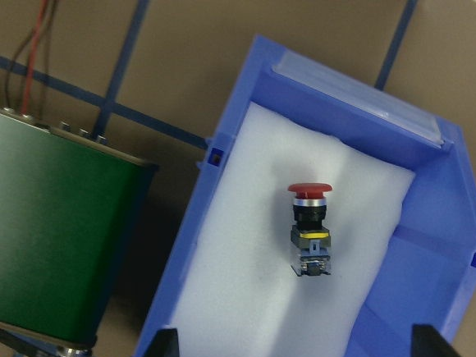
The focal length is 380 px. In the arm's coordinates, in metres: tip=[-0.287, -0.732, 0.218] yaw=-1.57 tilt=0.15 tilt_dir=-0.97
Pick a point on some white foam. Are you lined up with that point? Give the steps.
White foam: at (265, 330)
Spot straight below the gripper: (251, 253)
Offset right in the image ≈ 0.011 m
Offset up in the image ≈ -0.075 m
Image right, in the arm's axes = (cos(yaw), sin(yaw)) = (cos(-1.57), sin(-1.57)) = (0.001, -1.000)
Image up, in the arm's axes = (-sin(yaw), cos(yaw)) = (1.000, 0.001)
Move = offset right · image right + offset up · image up = 0.011 · (0.001, -1.000) + (-0.075) · (1.000, 0.001) = (-0.075, -0.011) m
New position = tip + move = (-0.287, -0.732) + (-0.075, -0.011) = (-0.362, -0.743) m
Distance to move = √((-0.075)² + (-0.011)²) = 0.076 m
Lined up (within 0.02 m)? 0.076 ≥ 0.02, so no
